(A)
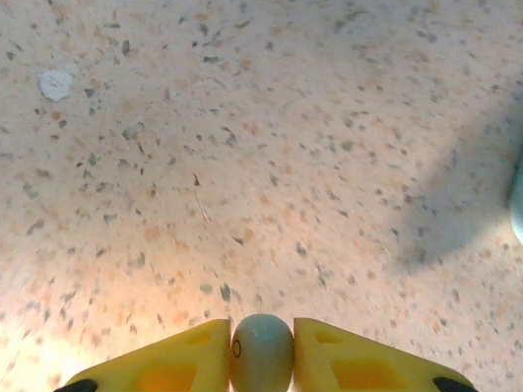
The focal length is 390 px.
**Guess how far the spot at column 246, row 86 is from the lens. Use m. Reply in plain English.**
Estimated at 0.110 m.

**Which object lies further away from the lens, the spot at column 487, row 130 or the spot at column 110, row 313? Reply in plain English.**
The spot at column 487, row 130 is more distant.

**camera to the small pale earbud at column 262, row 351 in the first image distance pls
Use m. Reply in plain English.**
Maybe 0.086 m.

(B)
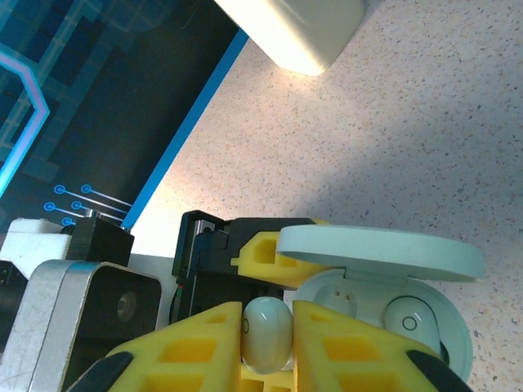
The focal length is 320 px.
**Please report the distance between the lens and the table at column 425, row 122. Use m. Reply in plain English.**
About 0.325 m.

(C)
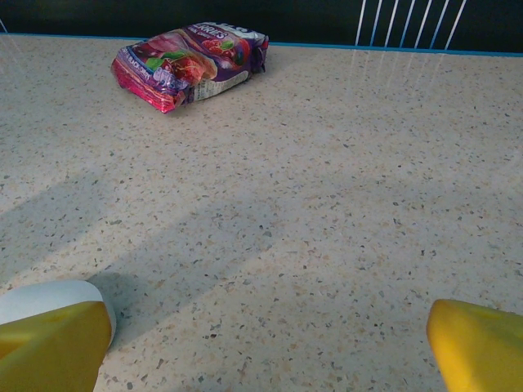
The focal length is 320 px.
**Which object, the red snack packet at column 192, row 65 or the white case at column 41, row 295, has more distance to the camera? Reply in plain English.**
I think the red snack packet.

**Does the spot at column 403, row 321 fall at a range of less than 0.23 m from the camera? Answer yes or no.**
Yes

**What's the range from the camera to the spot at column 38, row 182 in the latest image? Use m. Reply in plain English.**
Roughly 0.239 m from the viewpoint.

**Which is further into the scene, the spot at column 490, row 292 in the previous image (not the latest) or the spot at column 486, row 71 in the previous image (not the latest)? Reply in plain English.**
The spot at column 486, row 71 in the previous image (not the latest) sits farther back.

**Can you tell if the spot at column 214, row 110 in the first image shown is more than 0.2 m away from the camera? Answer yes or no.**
No

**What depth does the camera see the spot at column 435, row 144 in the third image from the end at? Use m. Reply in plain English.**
Approximately 0.129 m.

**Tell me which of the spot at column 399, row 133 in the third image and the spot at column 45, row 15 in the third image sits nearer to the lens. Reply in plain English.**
I'd say the spot at column 399, row 133 in the third image.

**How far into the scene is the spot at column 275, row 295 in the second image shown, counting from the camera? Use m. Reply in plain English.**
Looks like 0.168 m.

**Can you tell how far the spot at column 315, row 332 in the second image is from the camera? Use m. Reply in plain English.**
About 0.071 m.

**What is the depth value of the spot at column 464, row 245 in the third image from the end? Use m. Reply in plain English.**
About 0.138 m.

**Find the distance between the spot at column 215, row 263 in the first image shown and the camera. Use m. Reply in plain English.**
Estimated at 0.113 m.

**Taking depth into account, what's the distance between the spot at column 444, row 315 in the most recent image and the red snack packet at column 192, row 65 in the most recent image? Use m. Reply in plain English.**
About 0.264 m.

